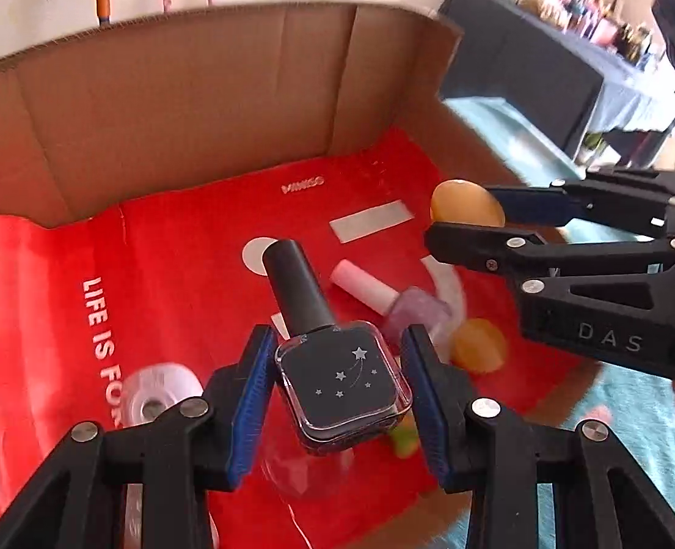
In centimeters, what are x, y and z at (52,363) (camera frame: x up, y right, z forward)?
(-5.6, -16.3, 16.8)

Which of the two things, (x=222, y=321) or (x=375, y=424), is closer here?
(x=375, y=424)

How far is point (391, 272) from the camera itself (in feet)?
0.861

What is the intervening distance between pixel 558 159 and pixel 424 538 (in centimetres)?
44.3

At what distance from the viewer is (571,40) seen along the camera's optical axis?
87.6 centimetres

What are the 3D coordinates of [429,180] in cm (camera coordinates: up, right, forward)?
(7.7, 7.6, 29.8)

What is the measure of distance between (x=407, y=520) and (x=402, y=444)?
0.041 m

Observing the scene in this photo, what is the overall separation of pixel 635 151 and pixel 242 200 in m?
2.069

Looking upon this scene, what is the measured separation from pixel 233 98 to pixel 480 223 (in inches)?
6.76

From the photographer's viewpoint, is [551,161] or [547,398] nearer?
[547,398]

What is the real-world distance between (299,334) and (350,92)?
21.2cm

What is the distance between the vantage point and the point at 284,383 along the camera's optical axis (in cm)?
10.6

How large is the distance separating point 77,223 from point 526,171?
1.451ft

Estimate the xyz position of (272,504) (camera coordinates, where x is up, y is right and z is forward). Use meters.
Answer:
(-0.118, -0.032, 0.165)

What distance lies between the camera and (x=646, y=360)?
76 mm

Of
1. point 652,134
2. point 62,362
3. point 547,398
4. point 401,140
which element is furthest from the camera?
point 652,134

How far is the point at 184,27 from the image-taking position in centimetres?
16.2

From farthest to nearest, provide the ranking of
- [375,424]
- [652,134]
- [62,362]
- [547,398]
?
[652,134] → [547,398] → [62,362] → [375,424]

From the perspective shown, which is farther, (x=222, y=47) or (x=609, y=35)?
(x=609, y=35)

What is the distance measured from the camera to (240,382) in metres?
0.089

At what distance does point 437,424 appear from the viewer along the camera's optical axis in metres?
0.077

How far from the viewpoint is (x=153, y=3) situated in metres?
0.722

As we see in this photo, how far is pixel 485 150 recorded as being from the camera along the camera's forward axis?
242mm
